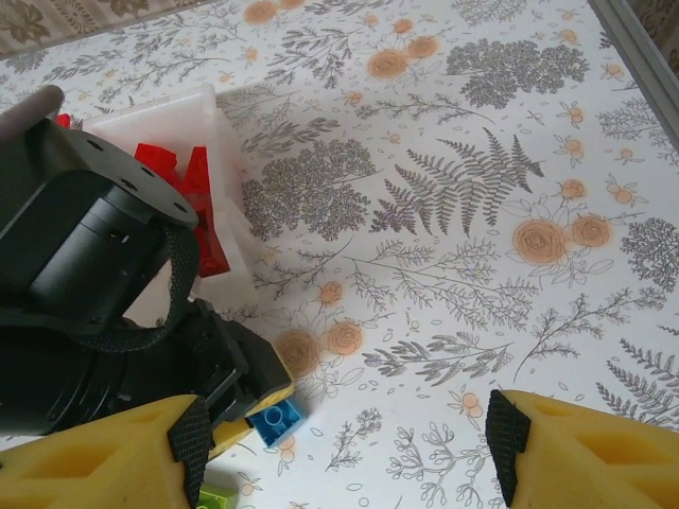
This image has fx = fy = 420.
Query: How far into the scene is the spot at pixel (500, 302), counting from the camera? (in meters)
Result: About 0.322 m.
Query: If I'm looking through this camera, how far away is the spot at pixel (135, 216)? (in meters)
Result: About 0.145 m.
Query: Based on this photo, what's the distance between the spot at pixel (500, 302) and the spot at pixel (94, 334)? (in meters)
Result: About 0.272 m.
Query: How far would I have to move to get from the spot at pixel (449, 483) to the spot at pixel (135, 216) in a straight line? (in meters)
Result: About 0.263 m.
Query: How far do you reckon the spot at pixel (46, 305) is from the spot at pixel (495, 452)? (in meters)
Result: About 0.150 m.
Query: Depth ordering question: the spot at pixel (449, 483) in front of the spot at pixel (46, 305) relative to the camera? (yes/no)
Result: No.
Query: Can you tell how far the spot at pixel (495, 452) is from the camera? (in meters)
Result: About 0.090 m.
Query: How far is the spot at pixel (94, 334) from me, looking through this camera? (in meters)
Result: About 0.163 m.
